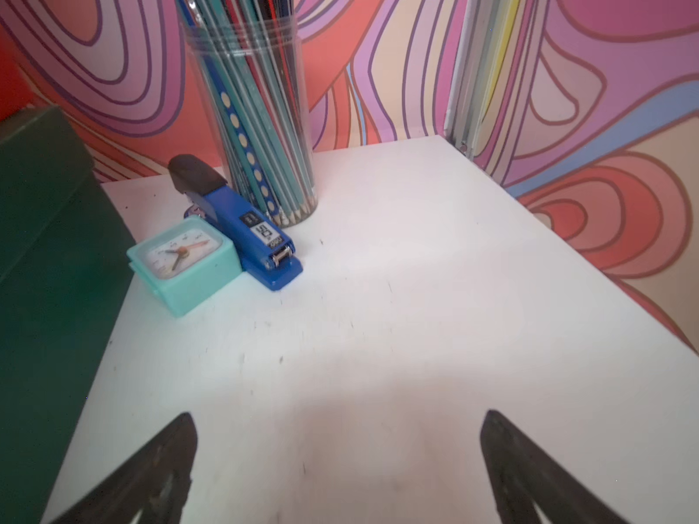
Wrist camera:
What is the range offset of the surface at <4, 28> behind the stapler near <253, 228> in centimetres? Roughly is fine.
About 7 cm.
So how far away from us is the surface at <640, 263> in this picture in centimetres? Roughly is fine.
About 25 cm.
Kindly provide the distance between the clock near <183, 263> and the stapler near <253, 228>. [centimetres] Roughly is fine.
About 6 cm.
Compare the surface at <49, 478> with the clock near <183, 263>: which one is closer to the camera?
The surface at <49, 478>.
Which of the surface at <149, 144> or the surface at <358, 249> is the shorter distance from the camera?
The surface at <358, 249>.
